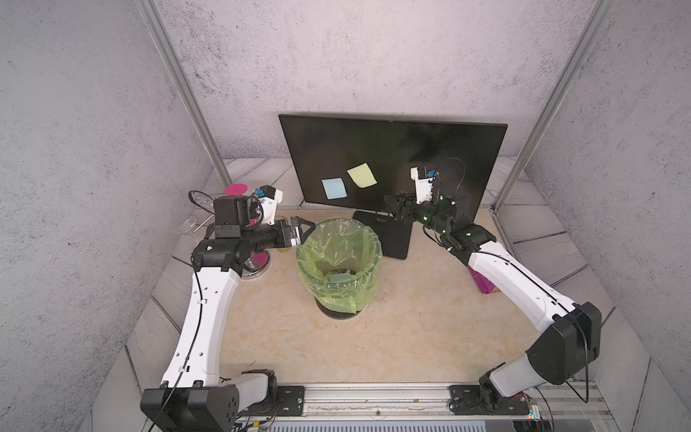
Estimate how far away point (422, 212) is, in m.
0.666
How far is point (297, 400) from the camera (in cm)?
74.2
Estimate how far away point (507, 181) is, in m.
1.143
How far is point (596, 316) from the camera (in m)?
0.433
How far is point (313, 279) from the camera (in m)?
0.698
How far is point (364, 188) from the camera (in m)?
0.893
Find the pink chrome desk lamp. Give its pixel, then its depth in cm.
(260, 260), 105.5 cm
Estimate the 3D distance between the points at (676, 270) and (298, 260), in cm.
84.4
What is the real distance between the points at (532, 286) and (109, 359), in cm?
89.3
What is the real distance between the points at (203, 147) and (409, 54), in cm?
77.1
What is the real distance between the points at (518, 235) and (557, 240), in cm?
27.2
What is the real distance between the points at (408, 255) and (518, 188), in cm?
55.3
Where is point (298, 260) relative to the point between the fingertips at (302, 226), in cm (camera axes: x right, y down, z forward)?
-1.4, 9.2, 2.6
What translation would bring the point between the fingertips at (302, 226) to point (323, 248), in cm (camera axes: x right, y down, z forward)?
4.3, 6.7, 12.4
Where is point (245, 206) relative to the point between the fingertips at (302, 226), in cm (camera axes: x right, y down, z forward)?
-8.5, -4.1, -15.9
